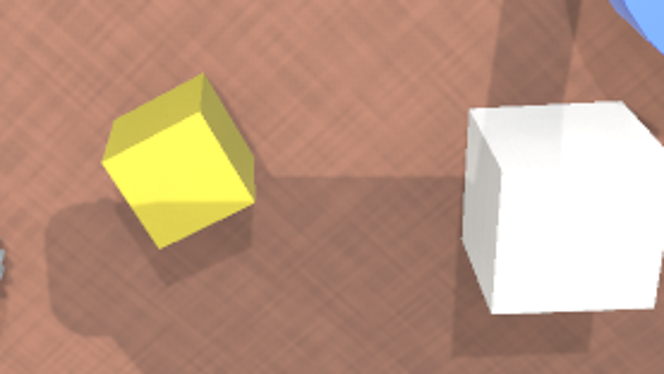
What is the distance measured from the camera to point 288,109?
0.281m

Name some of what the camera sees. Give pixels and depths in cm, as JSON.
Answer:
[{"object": "block", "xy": [180, 161], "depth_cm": 25.4}]

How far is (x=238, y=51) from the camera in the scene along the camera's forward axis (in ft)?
0.894

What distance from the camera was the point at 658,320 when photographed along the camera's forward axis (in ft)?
1.052

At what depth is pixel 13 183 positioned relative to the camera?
0.931ft

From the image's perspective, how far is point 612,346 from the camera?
0.324 metres

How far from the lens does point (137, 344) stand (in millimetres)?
311

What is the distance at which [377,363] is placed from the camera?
1.052 feet
